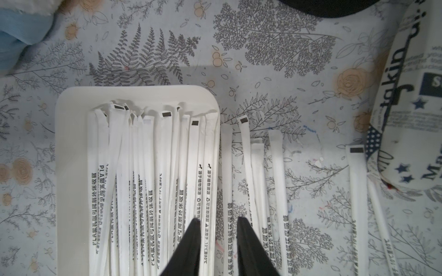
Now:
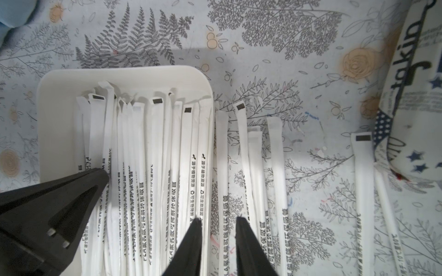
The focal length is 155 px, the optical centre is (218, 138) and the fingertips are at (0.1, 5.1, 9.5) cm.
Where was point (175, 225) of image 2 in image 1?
[182, 230]
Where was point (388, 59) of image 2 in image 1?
[378, 79]
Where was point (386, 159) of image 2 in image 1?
[377, 170]
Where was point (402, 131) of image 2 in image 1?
[390, 146]
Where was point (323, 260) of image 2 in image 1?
[322, 263]
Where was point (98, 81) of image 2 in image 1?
[113, 97]
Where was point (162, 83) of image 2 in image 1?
[171, 98]
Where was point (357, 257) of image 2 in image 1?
[353, 260]
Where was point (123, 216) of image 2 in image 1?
[132, 222]
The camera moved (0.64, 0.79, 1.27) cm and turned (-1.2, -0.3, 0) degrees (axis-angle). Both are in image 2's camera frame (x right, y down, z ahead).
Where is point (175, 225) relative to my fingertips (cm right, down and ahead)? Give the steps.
Same point in image 1: (182, 230)
Lens distortion: small
Corrected for the turn = (182, 230) rotated by (1.2, 0.3, 0) degrees = (183, 226)
Shift in x = 183 − 175 = 8 px, too small to triangulate
Estimated depth ≈ 17.5 cm
Right of the camera ≈ -4.8 cm
Down from the camera ≈ 9.2 cm
From the fingertips = (right, down, depth) − fingertips = (-4.8, 9.2, 17.5) − (0.1, 5.1, 9.5) = (-4.9, 4.1, 8.0) cm
Between the fingers? no
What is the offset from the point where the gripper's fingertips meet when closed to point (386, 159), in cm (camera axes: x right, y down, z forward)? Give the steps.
Same point in image 1: (377, 170)
Lens distortion: small
Corrected for the turn = (377, 170) rotated by (1.2, 0.3, 0) degrees = (378, 167)
Shift in x = 378 − 386 = -8 px, too small to triangulate
Estimated depth ≈ 12.4 cm
Right of the camera = (x − centre x) × depth / focal length = (386 − 218) × 12.4 / 155 = 13.4 cm
Down from the camera = (y − centre y) × depth / focal length = (159 − 138) × 12.4 / 155 = 1.7 cm
From the fingertips = (right, down, depth) − fingertips = (13.4, 1.7, 12.4) − (0.1, 5.1, 9.5) = (13.3, -3.4, 2.9) cm
Between the fingers? no
